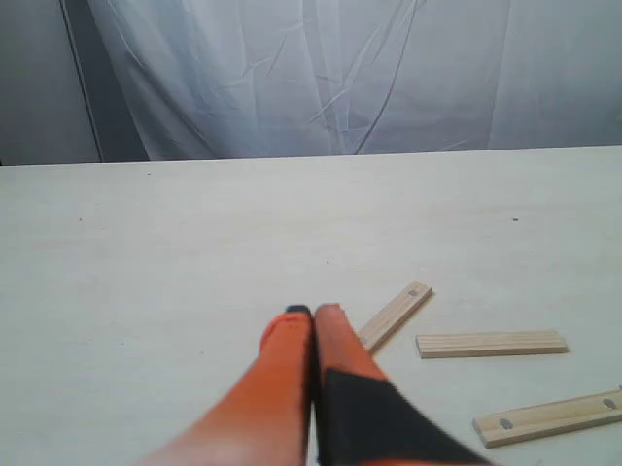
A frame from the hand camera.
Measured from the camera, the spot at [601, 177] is 0.630 metres away.
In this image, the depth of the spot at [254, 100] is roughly 0.820 metres.
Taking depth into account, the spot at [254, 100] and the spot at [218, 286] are 0.458 metres apart.
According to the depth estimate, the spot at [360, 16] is 0.748 metres from the camera.
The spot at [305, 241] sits 0.507 metres from the camera.
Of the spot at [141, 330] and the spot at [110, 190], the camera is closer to the spot at [141, 330].
